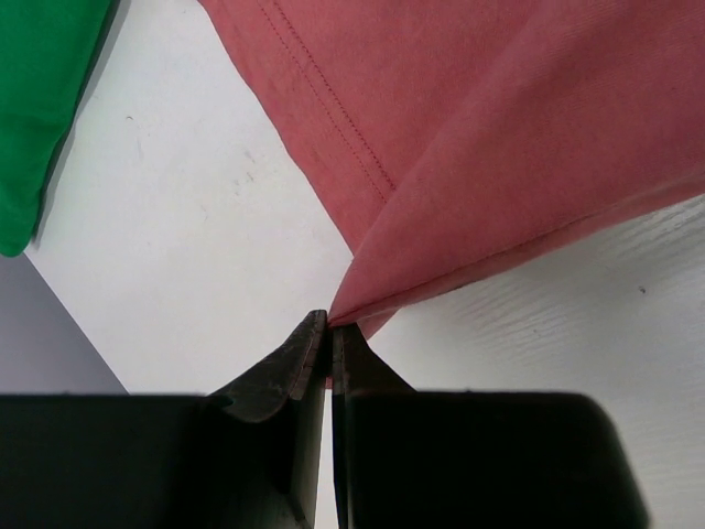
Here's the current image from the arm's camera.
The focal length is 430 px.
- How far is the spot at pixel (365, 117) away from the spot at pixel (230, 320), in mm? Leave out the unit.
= 147
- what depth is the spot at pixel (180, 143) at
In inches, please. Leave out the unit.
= 8.6
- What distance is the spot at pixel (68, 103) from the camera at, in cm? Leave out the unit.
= 23.6
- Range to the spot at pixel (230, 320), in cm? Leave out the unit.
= 25.2
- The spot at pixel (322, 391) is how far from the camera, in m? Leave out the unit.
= 0.087
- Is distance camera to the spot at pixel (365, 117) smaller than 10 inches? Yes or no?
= yes
